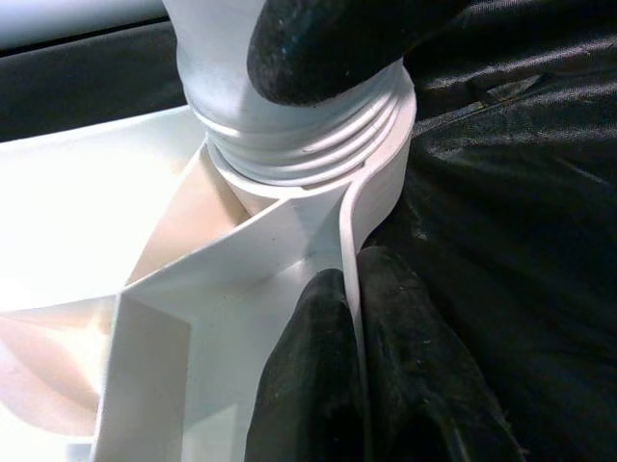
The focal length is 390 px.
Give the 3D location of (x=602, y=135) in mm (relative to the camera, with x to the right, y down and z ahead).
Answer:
(90, -30, 122)

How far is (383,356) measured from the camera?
64 millimetres

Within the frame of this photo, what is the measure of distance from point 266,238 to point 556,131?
99 mm

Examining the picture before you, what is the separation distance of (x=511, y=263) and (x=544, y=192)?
26mm

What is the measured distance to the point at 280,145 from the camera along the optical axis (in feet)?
0.290

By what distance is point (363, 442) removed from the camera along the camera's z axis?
0.201ft

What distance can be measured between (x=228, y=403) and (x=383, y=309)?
0.228ft

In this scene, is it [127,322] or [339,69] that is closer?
[339,69]

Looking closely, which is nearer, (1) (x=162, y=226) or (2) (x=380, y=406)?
(2) (x=380, y=406)

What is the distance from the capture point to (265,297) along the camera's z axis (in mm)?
128

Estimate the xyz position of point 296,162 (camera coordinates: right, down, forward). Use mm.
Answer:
(-4, -16, 93)

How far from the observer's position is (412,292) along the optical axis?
73 millimetres

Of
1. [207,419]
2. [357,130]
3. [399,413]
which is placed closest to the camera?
[399,413]

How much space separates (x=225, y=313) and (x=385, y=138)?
7.6 centimetres

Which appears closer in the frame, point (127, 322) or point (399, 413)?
point (399, 413)

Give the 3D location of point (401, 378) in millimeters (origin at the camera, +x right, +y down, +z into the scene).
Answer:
(13, 22, 59)

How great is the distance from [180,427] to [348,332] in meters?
0.074

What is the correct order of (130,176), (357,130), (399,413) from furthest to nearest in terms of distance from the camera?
(130,176), (357,130), (399,413)

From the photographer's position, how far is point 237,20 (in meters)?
0.071

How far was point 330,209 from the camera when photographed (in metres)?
0.105

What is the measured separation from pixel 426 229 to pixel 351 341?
64 millimetres

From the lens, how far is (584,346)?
0.303ft

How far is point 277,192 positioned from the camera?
0.101 m
